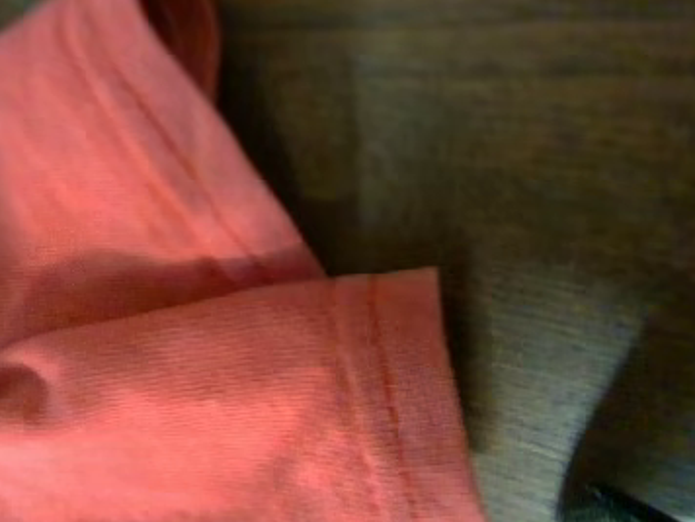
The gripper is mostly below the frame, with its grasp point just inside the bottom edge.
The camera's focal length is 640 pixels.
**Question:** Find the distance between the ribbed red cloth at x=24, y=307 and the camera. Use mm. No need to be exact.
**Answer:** ~125 mm

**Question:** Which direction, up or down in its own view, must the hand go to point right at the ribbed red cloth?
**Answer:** up

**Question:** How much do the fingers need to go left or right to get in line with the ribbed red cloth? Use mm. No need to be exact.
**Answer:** 48 mm to the left

